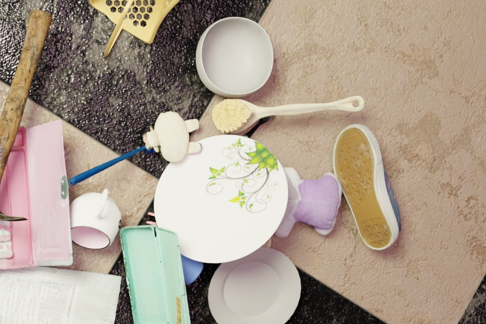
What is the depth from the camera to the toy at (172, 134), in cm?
95.0
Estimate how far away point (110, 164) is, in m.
0.902
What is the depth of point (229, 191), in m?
0.921
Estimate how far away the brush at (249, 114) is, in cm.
96.1
